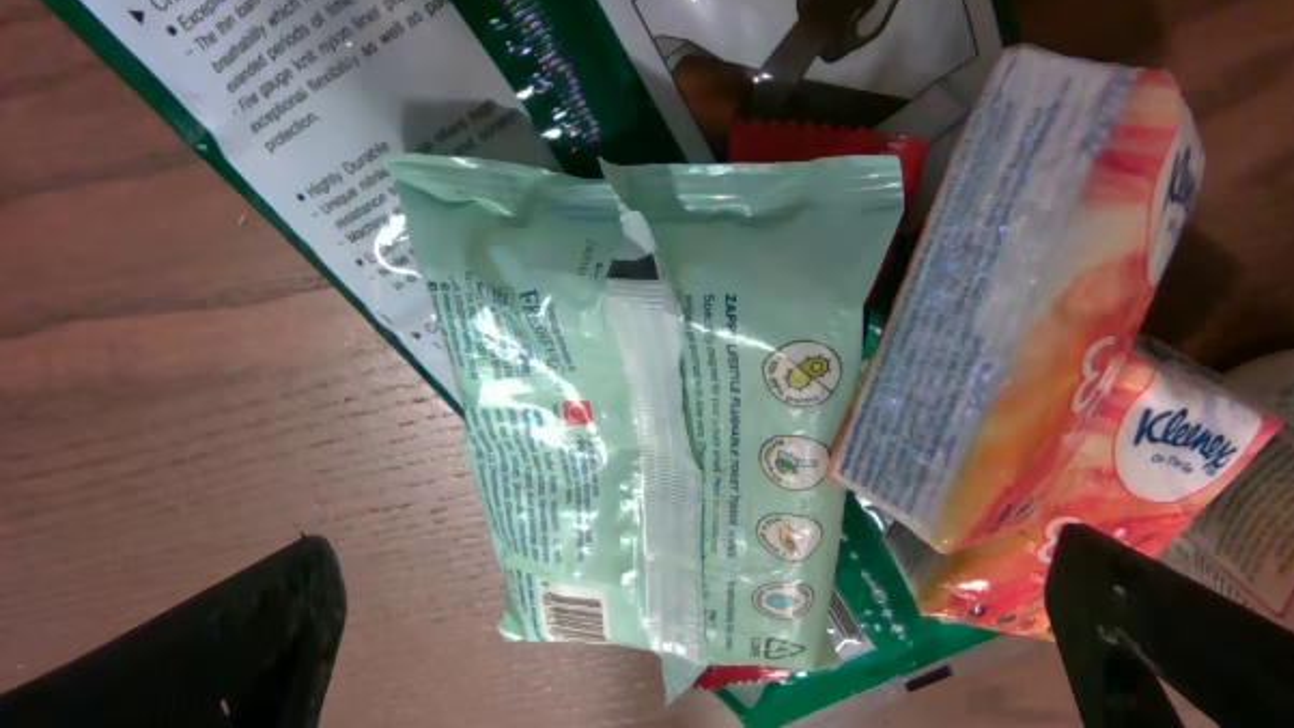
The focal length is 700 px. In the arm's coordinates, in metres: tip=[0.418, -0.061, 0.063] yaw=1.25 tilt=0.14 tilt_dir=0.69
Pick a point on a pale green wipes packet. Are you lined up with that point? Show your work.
Pale green wipes packet: pixel (670, 403)
Spot straight below the gripper: (659, 438)
Gap right in the image ≈ 0.003 m
Gap up in the image ≈ 0.008 m
Image right, in the arm's axes = (cos(yaw), sin(yaw)) = (cos(1.25), sin(1.25)) = (0.315, 0.949)
Image up, in the arm's axes = (-sin(yaw), cos(yaw)) = (-0.949, 0.315)
Move = gap right * image right + gap up * image up = 0.003 * (0.315, 0.949) + 0.008 * (-0.949, 0.315) = (-0.007, 0.005) m
Target = tip + move = (0.418, -0.061) + (-0.007, 0.005) = (0.411, -0.056) m
Length of the move = sqrt((-0.007)^2 + 0.005^2) = 0.009 m
Lined up (within 0.02 m)? 0.009 < 0.02, so yes
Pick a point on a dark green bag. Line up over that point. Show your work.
Dark green bag: pixel (431, 82)
Spot straight below the gripper: (659, 438)
Gap right in the image ≈ -0.035 m
Gap up in the image ≈ 0.058 m
Image right, in the arm's axes = (cos(yaw), sin(yaw)) = (cos(1.25), sin(1.25)) = (0.315, 0.949)
Image up, in the arm's axes = (-sin(yaw), cos(yaw)) = (-0.949, 0.315)
Move = gap right * image right + gap up * image up = -0.035 * (0.315, 0.949) + 0.058 * (-0.949, 0.315) = (-0.066, -0.015) m
Target = tip + move = (0.418, -0.061) + (-0.066, -0.015) = (0.352, -0.076) m
Length of the move = sqrt((-0.066)^2 + (-0.015)^2) = 0.068 m
Lined up already (within 0.02 m)? 0.068 >= 0.02, so no
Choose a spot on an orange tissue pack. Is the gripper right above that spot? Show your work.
Orange tissue pack: pixel (1032, 362)
Spot straight below the gripper: (659, 438)
Gap right in the image ≈ 0.053 m
Gap up in the image ≈ 0.025 m
Image right, in the arm's axes = (cos(yaw), sin(yaw)) = (cos(1.25), sin(1.25)) = (0.315, 0.949)
Image up, in the arm's axes = (-sin(yaw), cos(yaw)) = (-0.949, 0.315)
Move = gap right * image right + gap up * image up = 0.053 * (0.315, 0.949) + 0.025 * (-0.949, 0.315) = (-0.007, 0.058) m
Target = tip + move = (0.418, -0.061) + (-0.007, 0.058) = (0.411, -0.003) m
Length of the move = sqrt((-0.007)^2 + 0.058^2) = 0.058 m
Lined up (within 0.02 m)? 0.058 >= 0.02, so no
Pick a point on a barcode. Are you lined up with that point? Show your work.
Barcode: pixel (573, 612)
Spot straight below the gripper: (659, 438)
Gap right in the image ≈ -0.019 m
Gap up in the image ≈ -0.054 m
Image right, in the arm's axes = (cos(yaw), sin(yaw)) = (cos(1.25), sin(1.25)) = (0.315, 0.949)
Image up, in the arm's axes = (-sin(yaw), cos(yaw)) = (-0.949, 0.315)
Move = gap right * image right + gap up * image up = -0.019 * (0.315, 0.949) + (-0.054) * (-0.949, 0.315) = (0.045, -0.035) m
Target = tip + move = (0.418, -0.061) + (0.045, -0.035) = (0.463, -0.096) m
Length of the move = sqrt(0.045^2 + (-0.035)^2) = 0.057 m
Lined up (within 0.02 m)? 0.057 >= 0.02, so no
